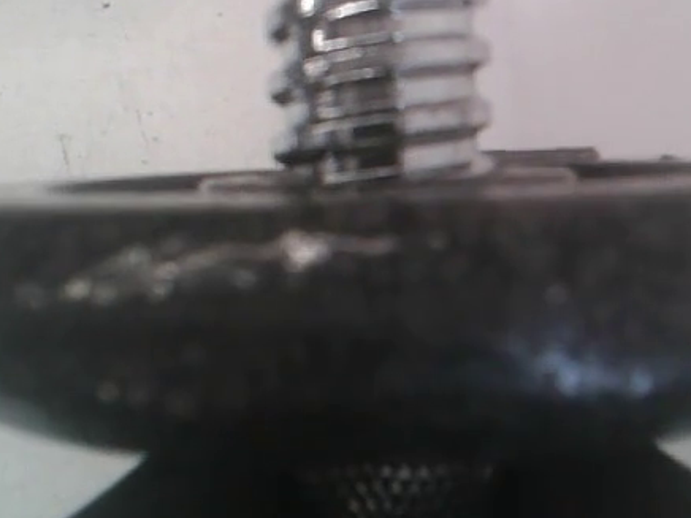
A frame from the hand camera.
**Question:** Need depth of point (526,22) from the camera.
**Answer:** 179 mm.

**Question:** From where this photo was taken, how far away is point (213,111)?
**Answer:** 178 mm.

**Question:** How far would I have to move to get from point (37,121) to point (213,111) in a straight line?
**Answer:** 40 mm.

**Question:** Work out how far point (37,121) is from the camera's viewpoint.
**Answer:** 179 mm.

